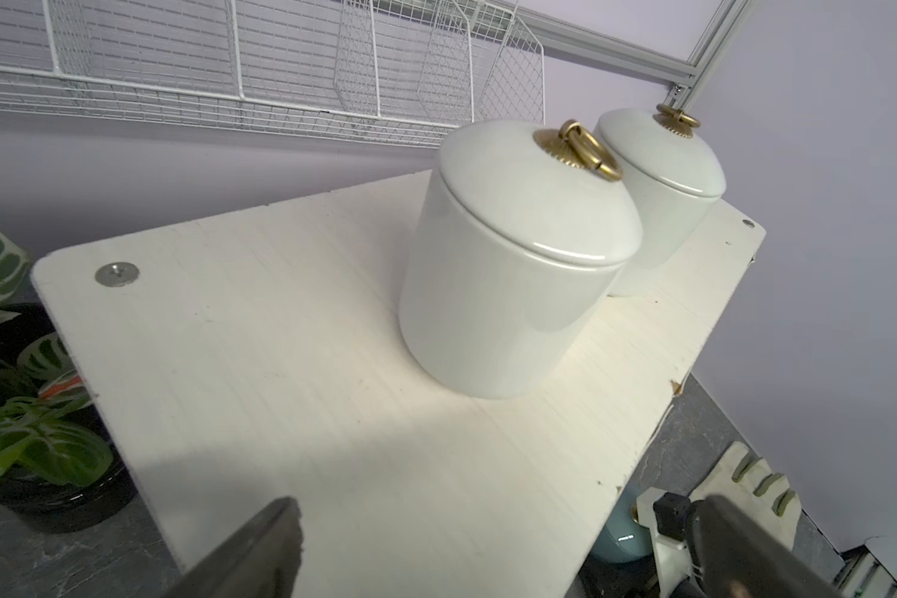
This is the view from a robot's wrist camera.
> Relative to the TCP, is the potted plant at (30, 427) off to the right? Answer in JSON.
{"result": false}
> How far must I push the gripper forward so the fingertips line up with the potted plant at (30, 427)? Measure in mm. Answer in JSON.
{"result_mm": 87}
